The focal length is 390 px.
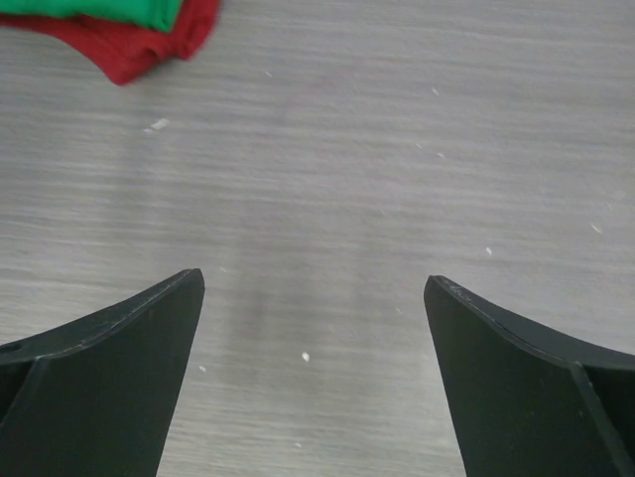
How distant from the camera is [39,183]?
333 millimetres

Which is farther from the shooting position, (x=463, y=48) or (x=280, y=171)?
(x=463, y=48)

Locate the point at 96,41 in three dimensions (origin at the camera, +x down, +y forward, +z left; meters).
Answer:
(-0.178, 0.349, 0.202)

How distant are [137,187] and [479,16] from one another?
36.0 cm

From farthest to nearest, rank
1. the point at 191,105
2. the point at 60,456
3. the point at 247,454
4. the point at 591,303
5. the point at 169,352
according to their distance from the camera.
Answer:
the point at 191,105 → the point at 591,303 → the point at 247,454 → the point at 169,352 → the point at 60,456

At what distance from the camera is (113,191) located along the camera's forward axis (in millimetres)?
332

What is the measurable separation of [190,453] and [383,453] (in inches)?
5.63

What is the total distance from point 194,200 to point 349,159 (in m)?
0.14

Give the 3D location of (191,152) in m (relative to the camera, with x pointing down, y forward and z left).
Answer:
(-0.075, 0.341, 0.112)

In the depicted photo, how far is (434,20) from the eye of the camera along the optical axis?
0.37 meters

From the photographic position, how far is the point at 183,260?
12.53 inches

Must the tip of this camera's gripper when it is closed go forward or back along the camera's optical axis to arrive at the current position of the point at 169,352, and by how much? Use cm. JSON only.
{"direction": "back", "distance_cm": 3.1}

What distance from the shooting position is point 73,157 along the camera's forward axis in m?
0.34

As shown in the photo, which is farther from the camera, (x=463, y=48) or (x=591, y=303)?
(x=463, y=48)

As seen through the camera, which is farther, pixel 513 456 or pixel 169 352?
pixel 169 352

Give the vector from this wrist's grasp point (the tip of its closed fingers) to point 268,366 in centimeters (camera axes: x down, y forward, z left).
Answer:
(8.1, 15.0, 3.6)

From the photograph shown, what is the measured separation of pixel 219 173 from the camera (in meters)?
0.34

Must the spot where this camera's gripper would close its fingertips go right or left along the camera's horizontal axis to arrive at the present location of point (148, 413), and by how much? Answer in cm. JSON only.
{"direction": "left", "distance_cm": 4.4}

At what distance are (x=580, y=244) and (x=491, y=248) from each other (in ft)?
0.25

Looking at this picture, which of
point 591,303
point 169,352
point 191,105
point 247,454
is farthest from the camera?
point 191,105

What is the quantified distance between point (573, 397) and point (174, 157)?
0.34 meters

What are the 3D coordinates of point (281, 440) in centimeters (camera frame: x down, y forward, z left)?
(15.0, 28.7, 2.8)

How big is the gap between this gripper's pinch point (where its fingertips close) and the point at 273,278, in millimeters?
170

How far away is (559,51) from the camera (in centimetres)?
36.7

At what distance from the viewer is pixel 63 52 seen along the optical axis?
14.33 inches

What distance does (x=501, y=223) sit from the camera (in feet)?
1.07

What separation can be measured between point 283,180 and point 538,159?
225 millimetres
